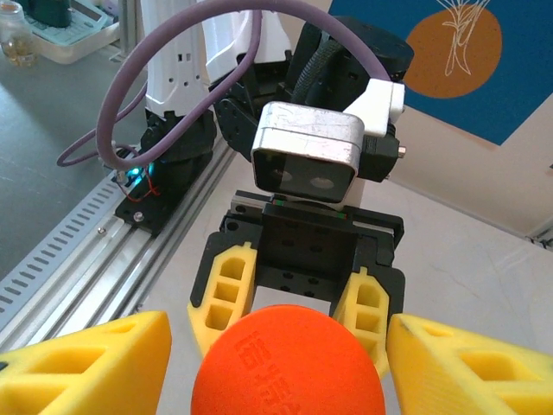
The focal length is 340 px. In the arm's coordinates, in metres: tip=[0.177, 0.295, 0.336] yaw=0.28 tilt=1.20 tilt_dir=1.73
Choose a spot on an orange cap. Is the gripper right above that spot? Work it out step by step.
Orange cap: pixel (287, 359)
Spot straight below the gripper: (279, 328)
Offset right in the picture ≈ 0.001 m
Offset up in the picture ≈ -0.009 m
Picture right, in the arm's axes = (cos(yaw), sin(yaw)) = (cos(0.28), sin(0.28)) = (0.961, 0.276)
Picture up, in the arm's axes = (-sin(yaw), cos(yaw)) = (-0.276, 0.961)
Move = offset right * picture right + offset up * picture up = 0.001 * (0.961, 0.276) + (-0.009) * (-0.276, 0.961) = (0.003, -0.008) m
Target = tip + move = (0.177, 0.295) + (0.003, -0.008) = (0.180, 0.287) m
Length of the move = sqrt(0.003^2 + (-0.008)^2) = 0.009 m
Lined up (within 0.02 m)? 0.009 < 0.02, so yes
